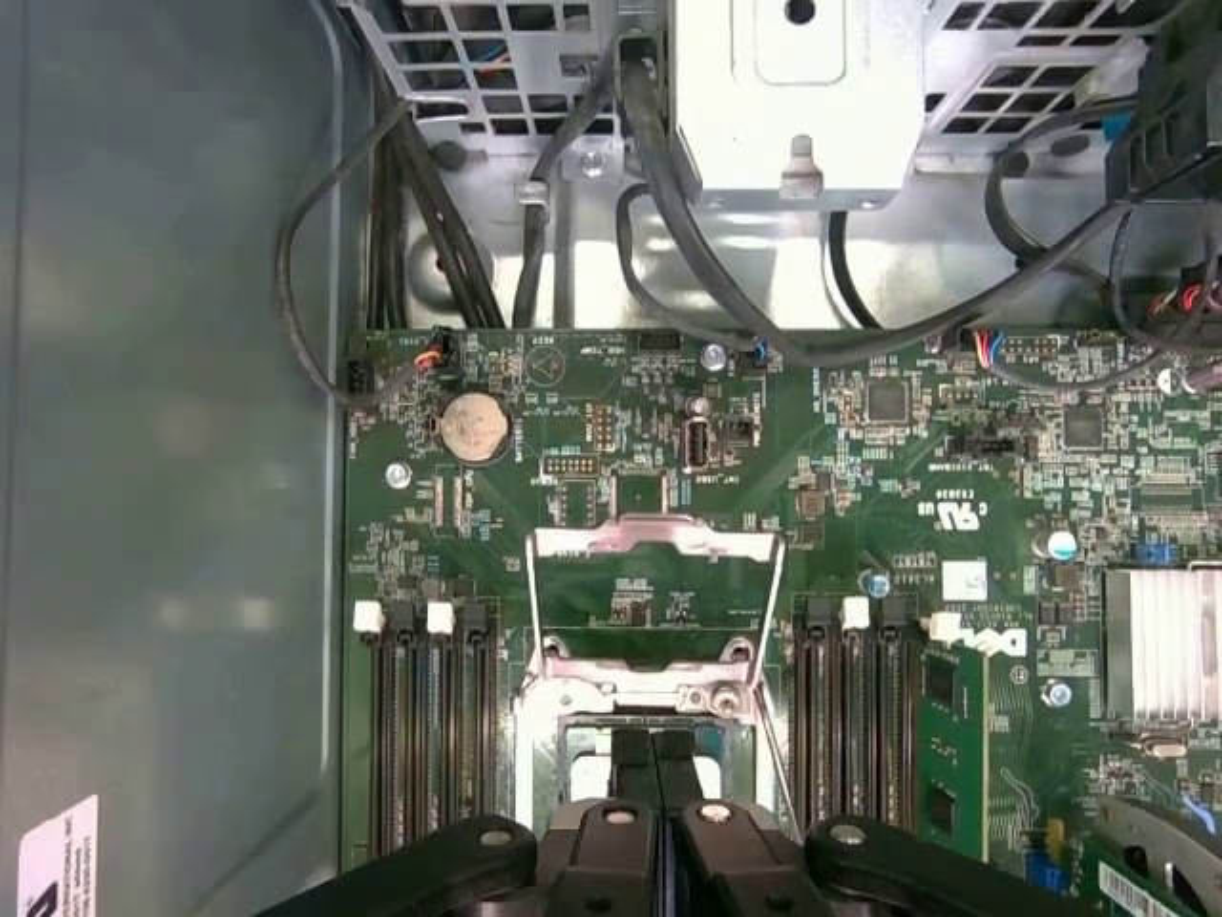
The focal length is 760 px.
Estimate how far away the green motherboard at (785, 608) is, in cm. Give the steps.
True span: about 22.5 cm
Opposite edges: (346, 592), (1105, 621)
Apparent span = sqrt((1105 - 346)^2 + (621 - 592)^2) = 760 px
Distance = focal length * true span / apparent span = 760 * 22.5 / 760 = 22.5 cm
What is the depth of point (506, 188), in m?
0.248
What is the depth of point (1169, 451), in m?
0.222
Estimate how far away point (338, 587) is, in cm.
22.5
